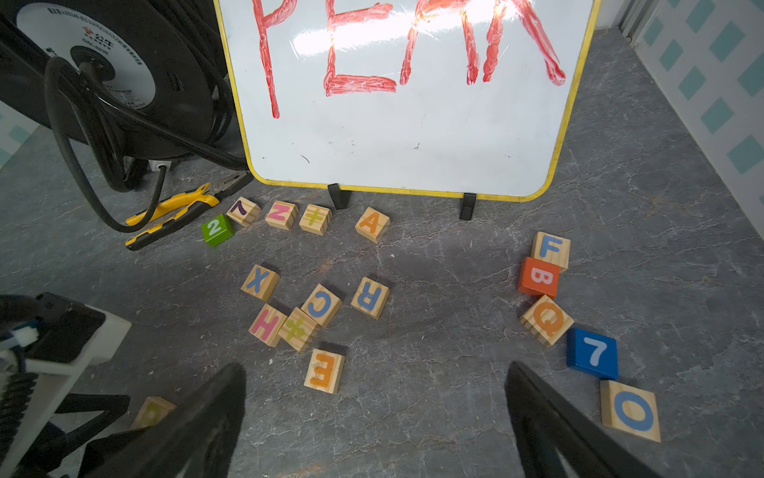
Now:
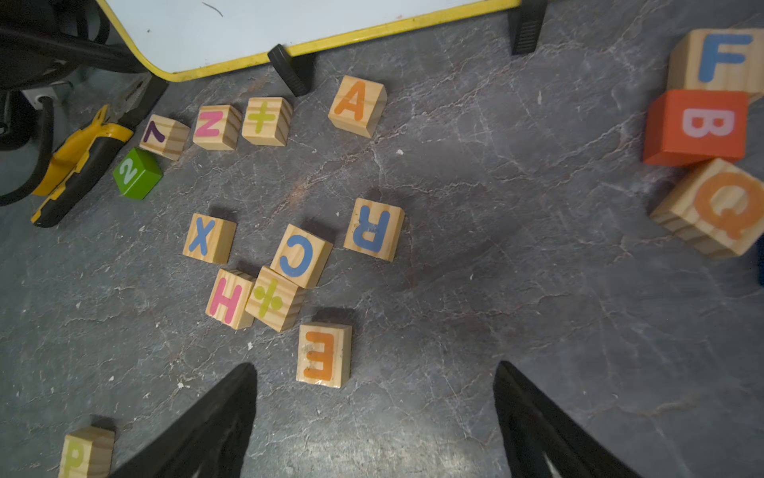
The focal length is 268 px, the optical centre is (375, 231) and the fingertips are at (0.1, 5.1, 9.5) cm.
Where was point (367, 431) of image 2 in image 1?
[343, 431]
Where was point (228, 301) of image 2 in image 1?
[267, 325]
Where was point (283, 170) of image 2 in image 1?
[319, 250]
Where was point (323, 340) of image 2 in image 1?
[327, 360]
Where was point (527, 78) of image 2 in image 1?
[466, 232]
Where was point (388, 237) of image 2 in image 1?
[378, 303]
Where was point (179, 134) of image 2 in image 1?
[255, 212]
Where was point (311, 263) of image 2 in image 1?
[328, 310]
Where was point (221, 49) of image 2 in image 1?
[299, 176]
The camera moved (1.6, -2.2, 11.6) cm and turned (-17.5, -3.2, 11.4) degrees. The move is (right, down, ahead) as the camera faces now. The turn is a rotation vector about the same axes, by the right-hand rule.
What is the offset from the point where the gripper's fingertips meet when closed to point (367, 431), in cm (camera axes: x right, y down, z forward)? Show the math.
In image 1: (343, 431)
Lens distortion: small
Corrected for the turn = (343, 431) rotated by (17.5, 3.2, -11.4) degrees = (388, 325)
Shift in y = 325 - 431 = -106 px
Pixels from centre = 325 - 231 = 94 px
Depth = (focal length * move down - pixels from centre * move ahead) / shift = (268 * (-2.2) - 94 * 11.6) / (-106) = (-589.6 - 1090.4) / (-106) = -1680 / (-106) = 15.8 cm
Right of the camera ~ -0.4 cm
Down from the camera ~ 11.0 cm
Offset = (right, down, depth) - fingertips = (-0.4, 11.0, 15.8) - (0.1, 5.1, 9.5) = (-0.5, 5.9, 6.3) cm
Would the fingertips close on that exact spot? no
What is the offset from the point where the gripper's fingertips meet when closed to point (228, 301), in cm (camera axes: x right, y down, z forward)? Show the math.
In image 1: (267, 325)
Lens distortion: small
Corrected for the turn = (267, 325) rotated by (17.5, 3.2, -11.4) degrees = (301, 255)
Shift in x = 301 - 228 = 73 px
Pixels from centre = 301 - 375 = -74 px
Depth = (focal length * move right - pixels from centre * move ahead) / shift = (268 * 1.6 - (-74) * 11.6) / 73 = (428.8 - (-858.4)) / 73 = 1287.2 / 73 = 17.6 cm
Right of the camera ~ -9.7 cm
Down from the camera ~ 4.3 cm
Offset = (right, down, depth) - fingertips = (-9.7, 4.3, 17.6) - (0.1, 5.1, 9.5) = (-9.8, -0.8, 8.1) cm
Would the fingertips close on that exact spot? no
